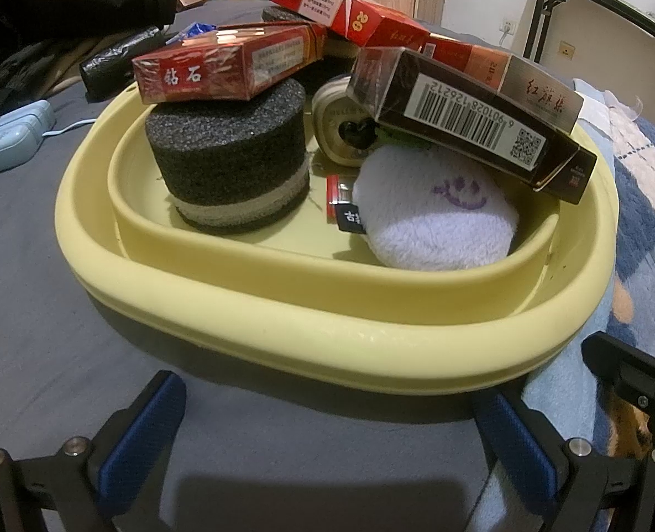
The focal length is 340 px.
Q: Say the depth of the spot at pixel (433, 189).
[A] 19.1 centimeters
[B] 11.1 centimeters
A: B
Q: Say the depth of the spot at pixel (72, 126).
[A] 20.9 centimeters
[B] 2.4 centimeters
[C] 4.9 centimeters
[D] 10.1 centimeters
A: A
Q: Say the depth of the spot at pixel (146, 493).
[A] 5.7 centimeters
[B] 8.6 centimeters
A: B
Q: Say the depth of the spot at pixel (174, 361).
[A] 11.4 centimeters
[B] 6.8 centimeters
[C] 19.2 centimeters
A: A
